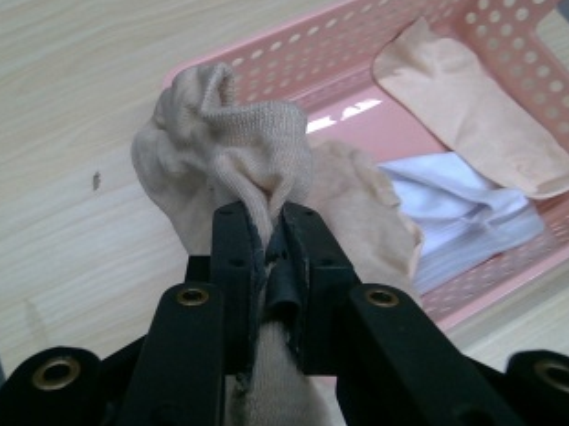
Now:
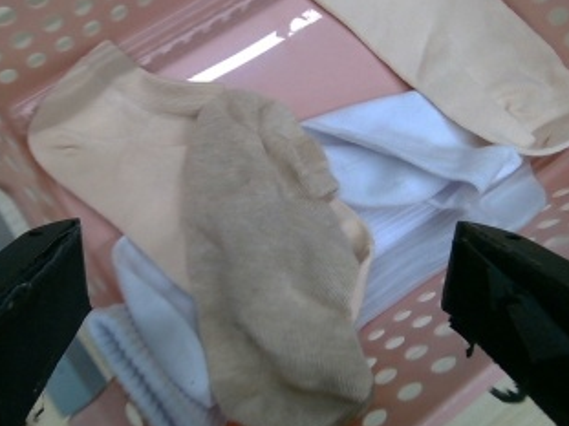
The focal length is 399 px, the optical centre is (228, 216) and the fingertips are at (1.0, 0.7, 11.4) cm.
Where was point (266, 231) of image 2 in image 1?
[358, 218]
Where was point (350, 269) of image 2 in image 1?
[410, 243]
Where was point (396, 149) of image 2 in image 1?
[439, 182]
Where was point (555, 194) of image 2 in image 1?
[551, 225]
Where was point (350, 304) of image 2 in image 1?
[408, 264]
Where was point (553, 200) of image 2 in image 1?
[549, 228]
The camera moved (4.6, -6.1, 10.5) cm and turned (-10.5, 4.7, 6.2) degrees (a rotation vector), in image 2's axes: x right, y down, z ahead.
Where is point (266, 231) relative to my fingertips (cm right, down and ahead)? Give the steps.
In image 1: (358, 218)
Lens distortion: small
Without the rotation = (358, 218) rotated by (10.5, -4.7, -6.2) degrees = (320, 133)
Shift in y = 133 - 231 = -98 px
Pixels from centre = 133 - 216 = -83 px
Depth = (focal length × move down - pixels from centre × move ahead) / shift = (399 × (-6.1) - (-83) × 10.5) / (-98) = (-2433.9 - (-871.5)) / (-98) = -1562.4 / (-98) = 15.9 cm
Right of the camera = (x - centre x) × depth / focal length = (266 - 228) × 15.9 / 399 = 1.5 cm
Down from the camera = (y - centre y) × depth / focal length = (231 - 216) × 15.9 / 399 = 0.6 cm
From the fingertips = (right, down, depth) - fingertips = (1.5, 0.6, 15.9) - (1.0, 0.7, 11.4) = (0.5, -0.1, 4.5) cm
Between the fingers? no
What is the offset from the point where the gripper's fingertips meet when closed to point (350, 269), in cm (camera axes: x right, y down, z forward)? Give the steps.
In image 1: (410, 243)
Lens distortion: small
Without the rotation = (410, 243) rotated by (10.5, -4.7, -6.2) degrees = (371, 152)
Shift in y = 152 - 269 = -117 px
Pixels from centre = 152 - 216 = -64 px
Depth = (focal length × move down - pixels from centre × move ahead) / shift = (399 × (-6.1) - (-64) × 10.5) / (-117) = (-2433.9 - (-672)) / (-117) = -1761.9 / (-117) = 15.1 cm
Right of the camera = (x - centre x) × depth / focal length = (350 - 228) × 15.1 / 399 = 4.6 cm
Down from the camera = (y - centre y) × depth / focal length = (269 - 216) × 15.1 / 399 = 2.0 cm
From the fingertips = (right, down, depth) - fingertips = (4.6, 2.0, 15.1) - (1.0, 0.7, 11.4) = (3.6, 1.3, 3.7) cm
Between the fingers? no
